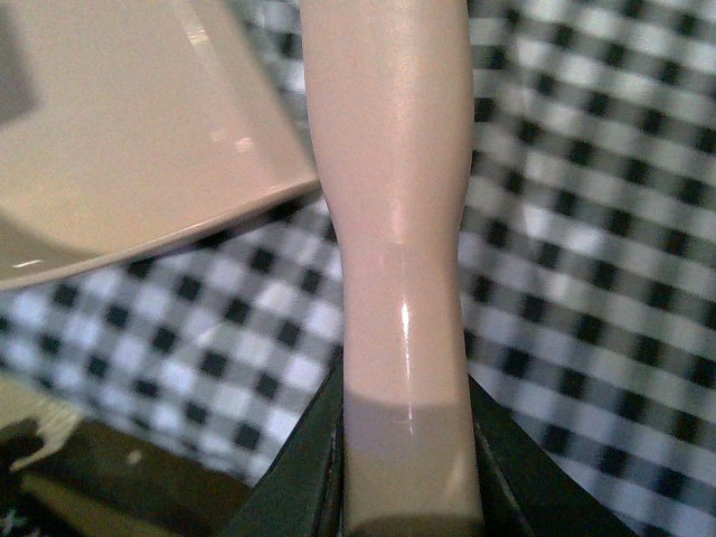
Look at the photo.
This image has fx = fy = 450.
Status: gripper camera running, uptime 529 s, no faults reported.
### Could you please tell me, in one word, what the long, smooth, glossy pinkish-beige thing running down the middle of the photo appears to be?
Handle

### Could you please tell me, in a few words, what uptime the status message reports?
529 s

### Depth reading at the spot at (586,165)? Reply in plain English.
From the viewpoint of this photo, the spot at (586,165) is 15.8 centimeters away.

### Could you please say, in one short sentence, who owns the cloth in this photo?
I can't tell who owns the cloth from the photo.

### i need the depth for the handle at (397,256)
Reply in plain English.
From the look of it, the handle at (397,256) is 8.3 centimeters from the camera.

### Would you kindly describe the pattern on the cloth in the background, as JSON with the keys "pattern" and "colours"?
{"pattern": "checked", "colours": ["black", "white"]}

